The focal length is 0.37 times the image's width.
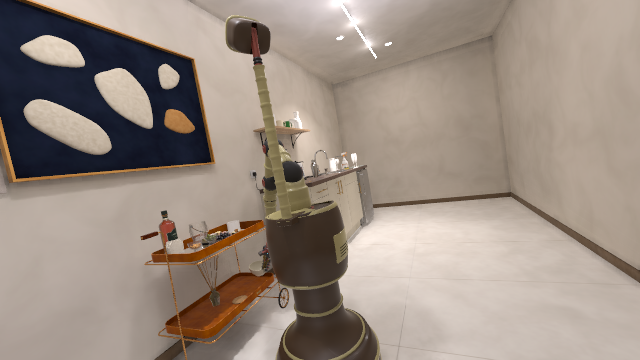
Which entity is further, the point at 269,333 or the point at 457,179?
the point at 457,179

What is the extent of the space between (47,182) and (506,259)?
3.116m

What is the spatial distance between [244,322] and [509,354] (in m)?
1.643

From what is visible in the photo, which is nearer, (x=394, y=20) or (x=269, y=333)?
(x=269, y=333)

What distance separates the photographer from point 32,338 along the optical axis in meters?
1.109

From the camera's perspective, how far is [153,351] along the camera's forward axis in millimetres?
1538

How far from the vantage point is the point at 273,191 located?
61.10 inches

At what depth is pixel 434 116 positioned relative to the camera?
4467 mm

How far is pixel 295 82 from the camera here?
12.144 ft

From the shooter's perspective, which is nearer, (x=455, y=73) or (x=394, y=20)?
(x=394, y=20)

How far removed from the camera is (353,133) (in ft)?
16.703

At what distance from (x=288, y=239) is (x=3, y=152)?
1279 millimetres

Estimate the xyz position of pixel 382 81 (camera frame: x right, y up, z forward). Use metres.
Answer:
(1.171, 1.845, 4.741)

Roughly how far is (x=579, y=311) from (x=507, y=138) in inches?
126.72

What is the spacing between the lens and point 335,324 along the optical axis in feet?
3.976

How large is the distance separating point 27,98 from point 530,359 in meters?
2.650

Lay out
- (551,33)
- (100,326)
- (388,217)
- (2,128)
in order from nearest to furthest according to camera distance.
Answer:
(2,128) → (100,326) → (551,33) → (388,217)

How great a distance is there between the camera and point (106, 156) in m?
1.433

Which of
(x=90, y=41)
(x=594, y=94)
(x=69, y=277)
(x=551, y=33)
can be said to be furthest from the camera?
(x=551, y=33)

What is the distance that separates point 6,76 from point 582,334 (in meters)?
2.995

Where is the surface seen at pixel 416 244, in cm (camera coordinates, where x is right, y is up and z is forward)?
(107.8, -72.0, 282.7)

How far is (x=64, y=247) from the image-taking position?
4.066 feet

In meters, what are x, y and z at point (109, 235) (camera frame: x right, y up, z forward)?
(-1.174, -0.310, 1.412)
